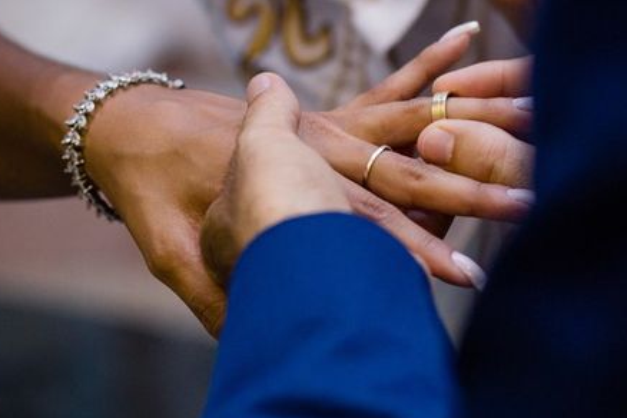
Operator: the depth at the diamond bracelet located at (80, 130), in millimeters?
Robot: Depth: 995 mm.
